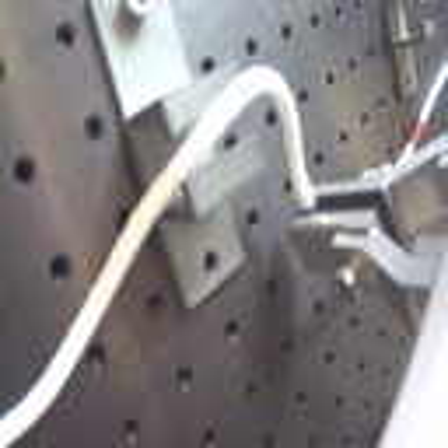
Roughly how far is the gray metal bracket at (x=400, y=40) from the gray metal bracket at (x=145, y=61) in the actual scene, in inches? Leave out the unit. 7.7
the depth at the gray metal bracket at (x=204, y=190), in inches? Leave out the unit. 4.0
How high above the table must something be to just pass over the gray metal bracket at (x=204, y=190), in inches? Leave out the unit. 1.1
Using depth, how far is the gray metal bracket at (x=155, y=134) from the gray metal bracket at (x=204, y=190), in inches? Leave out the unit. 0.9
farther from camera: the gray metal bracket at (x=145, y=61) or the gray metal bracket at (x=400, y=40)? gray metal bracket at (x=400, y=40)
